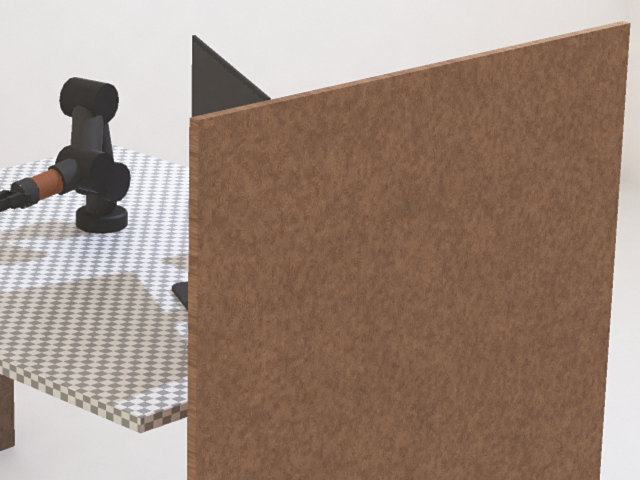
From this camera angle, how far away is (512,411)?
4219 millimetres

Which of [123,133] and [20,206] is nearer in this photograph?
[20,206]

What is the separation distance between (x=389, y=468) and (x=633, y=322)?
120.92 inches

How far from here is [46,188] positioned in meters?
4.44

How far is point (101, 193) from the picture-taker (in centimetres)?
463.5

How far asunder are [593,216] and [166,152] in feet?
10.55

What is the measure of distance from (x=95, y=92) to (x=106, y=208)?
0.868 feet

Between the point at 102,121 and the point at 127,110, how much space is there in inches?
103.23

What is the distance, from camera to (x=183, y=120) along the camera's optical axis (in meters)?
7.31

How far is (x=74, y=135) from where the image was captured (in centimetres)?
453.5

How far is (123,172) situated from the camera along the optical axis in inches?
183.51

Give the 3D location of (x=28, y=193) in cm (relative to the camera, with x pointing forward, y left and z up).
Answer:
(441.5, 57.2, 9.1)

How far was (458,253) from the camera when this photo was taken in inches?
157.09

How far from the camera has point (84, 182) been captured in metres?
4.49

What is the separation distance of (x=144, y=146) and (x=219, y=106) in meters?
3.08

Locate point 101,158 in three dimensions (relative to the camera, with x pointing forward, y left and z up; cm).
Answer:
(449.5, 43.6, 16.3)

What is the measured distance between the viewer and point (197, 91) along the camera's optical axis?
14.255 feet

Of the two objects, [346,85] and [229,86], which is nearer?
[346,85]

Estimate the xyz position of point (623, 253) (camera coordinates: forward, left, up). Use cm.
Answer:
(759.9, -102.5, -4.6)

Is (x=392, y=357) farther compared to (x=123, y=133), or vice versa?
(x=123, y=133)

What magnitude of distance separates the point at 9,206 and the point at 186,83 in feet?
9.59

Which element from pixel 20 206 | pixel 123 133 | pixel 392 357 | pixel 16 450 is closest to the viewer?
pixel 392 357

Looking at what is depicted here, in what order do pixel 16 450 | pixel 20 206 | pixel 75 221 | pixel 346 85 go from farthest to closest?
1. pixel 16 450
2. pixel 75 221
3. pixel 20 206
4. pixel 346 85
